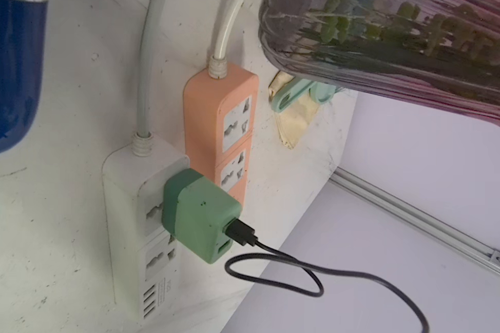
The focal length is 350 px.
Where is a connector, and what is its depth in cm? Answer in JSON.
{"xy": [200, 210], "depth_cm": 21.2}
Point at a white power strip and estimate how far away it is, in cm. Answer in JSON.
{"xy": [146, 252], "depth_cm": 24.7}
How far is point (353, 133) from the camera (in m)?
0.731
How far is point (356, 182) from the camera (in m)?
0.827
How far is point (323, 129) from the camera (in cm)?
56.9
